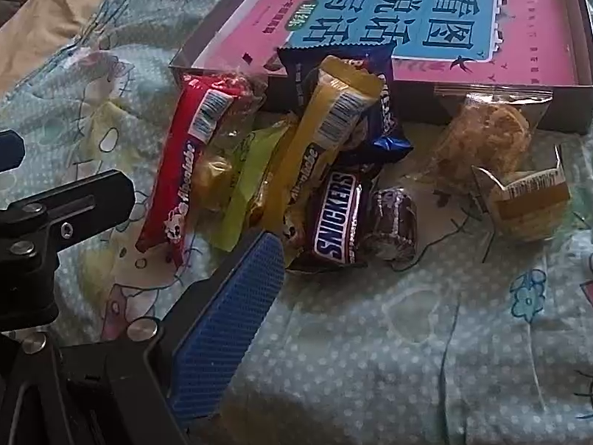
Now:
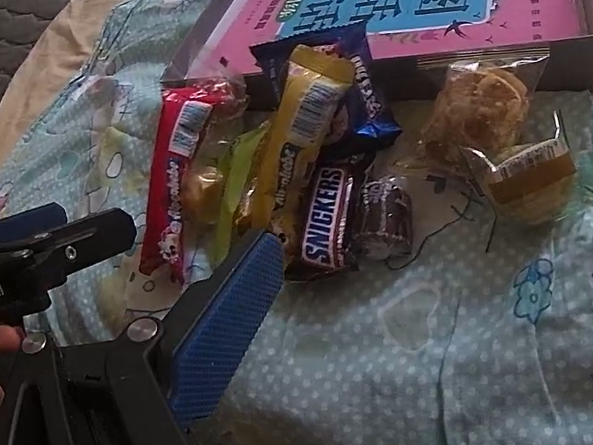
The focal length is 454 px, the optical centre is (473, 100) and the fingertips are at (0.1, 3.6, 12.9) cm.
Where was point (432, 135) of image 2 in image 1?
[445, 154]
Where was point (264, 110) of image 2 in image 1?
[276, 111]
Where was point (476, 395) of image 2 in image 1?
[475, 383]
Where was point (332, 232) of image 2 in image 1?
[345, 230]
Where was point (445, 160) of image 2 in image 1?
[453, 178]
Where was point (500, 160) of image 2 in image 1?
[507, 182]
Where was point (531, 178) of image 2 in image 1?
[533, 200]
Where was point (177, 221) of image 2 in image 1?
[185, 203]
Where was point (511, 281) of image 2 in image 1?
[507, 287]
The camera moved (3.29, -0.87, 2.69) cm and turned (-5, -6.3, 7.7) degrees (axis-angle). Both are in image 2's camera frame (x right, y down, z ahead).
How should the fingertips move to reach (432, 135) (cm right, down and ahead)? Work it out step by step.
Same point in image 1: (445, 154)
Lens distortion: small
Corrected for the turn = (445, 154) rotated by (5, 6.3, -7.7) degrees = (500, 114)
Parallax in x = 500 - 432 = 68 px
Pixels from centre = 500 - 473 = 27 px
Depth = (focal length * move right - pixels from centre * move ahead) / parallax = (454 * 3.29 - 27 * 2.69) / 68 = (1493.66 - 72.63) / 68 = 1421.03 / 68 = 20.9 cm
Right of the camera = (x - centre x) * depth / focal length = (432 - 473) * 20.9 / 454 = -1.9 cm
Down from the camera = (y - centre y) * depth / focal length = (135 - 100) * 20.9 / 454 = 1.6 cm
Offset = (right, down, depth) - fingertips = (-1.9, 1.6, 20.9) - (0.1, 3.6, 12.9) = (-2.0, -2.0, 8.0) cm
Between the fingers? no
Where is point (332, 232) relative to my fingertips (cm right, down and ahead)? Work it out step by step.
Same point in image 1: (345, 230)
Lens distortion: large, but it mostly cancels out here
Corrected for the turn = (345, 230) rotated by (5, 6.3, -7.7) degrees = (415, 198)
Parallax in x = 415 - 332 = 83 px
Pixels from centre = 415 - 473 = -58 px
Depth = (focal length * move right - pixels from centre * move ahead) / parallax = (454 * 3.29 - (-58) * 2.69) / 83 = (1493.66 - (-156.02)) / 83 = 1649.68 / 83 = 19.9 cm
Right of the camera ≈ -6.6 cm
Down from the camera ≈ 6.2 cm
Offset = (right, down, depth) - fingertips = (-6.6, 6.2, 19.9) - (0.1, 3.6, 12.9) = (-6.7, 2.6, 7.0) cm
Between the fingers? no
